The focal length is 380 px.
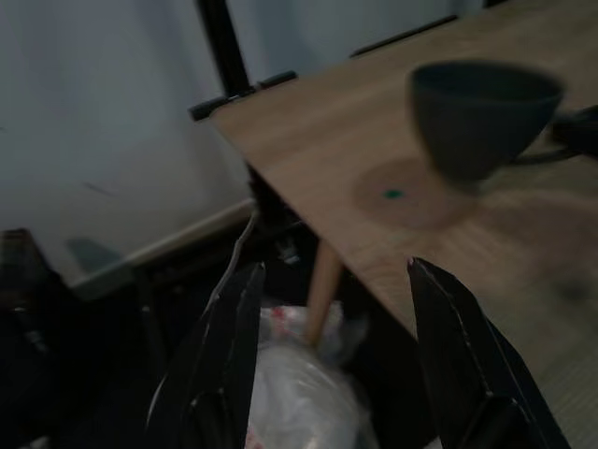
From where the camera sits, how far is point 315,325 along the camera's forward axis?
72.8cm

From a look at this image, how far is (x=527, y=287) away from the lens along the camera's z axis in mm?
227

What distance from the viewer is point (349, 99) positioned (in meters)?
0.45

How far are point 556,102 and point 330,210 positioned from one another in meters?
0.17

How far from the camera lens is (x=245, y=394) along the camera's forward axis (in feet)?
0.27

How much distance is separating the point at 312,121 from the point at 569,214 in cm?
26.1

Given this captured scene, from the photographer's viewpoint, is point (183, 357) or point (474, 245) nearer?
point (183, 357)

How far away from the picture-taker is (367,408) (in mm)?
748

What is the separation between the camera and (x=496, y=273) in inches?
9.41

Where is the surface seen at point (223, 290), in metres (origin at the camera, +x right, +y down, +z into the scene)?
(-0.019, 0.017, 0.094)

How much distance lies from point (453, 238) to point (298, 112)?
247mm

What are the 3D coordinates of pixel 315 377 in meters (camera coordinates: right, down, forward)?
(0.024, 0.270, 0.661)

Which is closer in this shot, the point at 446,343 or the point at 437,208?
the point at 446,343

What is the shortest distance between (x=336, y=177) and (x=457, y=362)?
280 mm

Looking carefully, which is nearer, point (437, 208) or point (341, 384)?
point (437, 208)

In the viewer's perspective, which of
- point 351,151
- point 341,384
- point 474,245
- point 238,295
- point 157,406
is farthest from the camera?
point 341,384

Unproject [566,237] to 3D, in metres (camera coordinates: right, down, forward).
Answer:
(0.175, 0.010, 0.250)

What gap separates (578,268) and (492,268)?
0.157 feet

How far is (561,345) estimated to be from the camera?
0.20 metres

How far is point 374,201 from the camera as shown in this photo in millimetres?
317

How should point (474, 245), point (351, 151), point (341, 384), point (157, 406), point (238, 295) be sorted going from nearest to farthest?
point (157, 406)
point (238, 295)
point (474, 245)
point (351, 151)
point (341, 384)

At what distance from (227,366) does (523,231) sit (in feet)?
0.83

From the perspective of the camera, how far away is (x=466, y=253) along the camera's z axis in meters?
0.26
